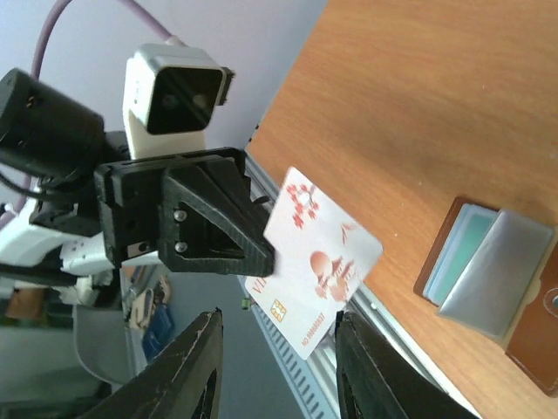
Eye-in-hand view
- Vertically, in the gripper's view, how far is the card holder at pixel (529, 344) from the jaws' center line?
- down 12.1 centimetres
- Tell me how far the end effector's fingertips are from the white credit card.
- roughly 5.4 centimetres
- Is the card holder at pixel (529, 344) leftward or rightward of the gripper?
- right
